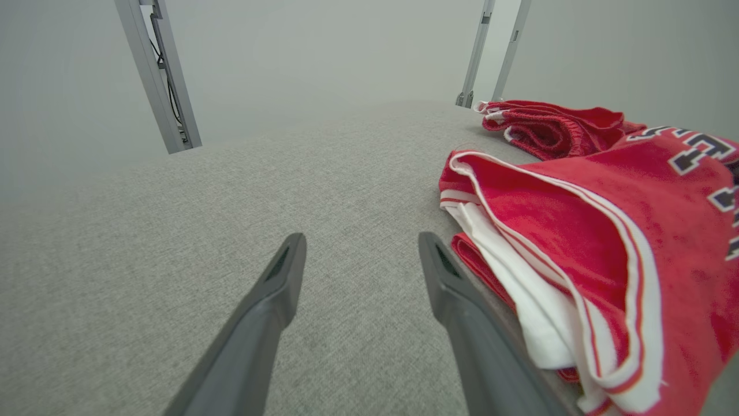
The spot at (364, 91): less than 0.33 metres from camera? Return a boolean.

False

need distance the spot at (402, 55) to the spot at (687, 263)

A straight line from the spot at (402, 55) to the spot at (687, 263) would be 0.830 metres long.

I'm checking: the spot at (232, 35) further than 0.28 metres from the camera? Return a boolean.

True

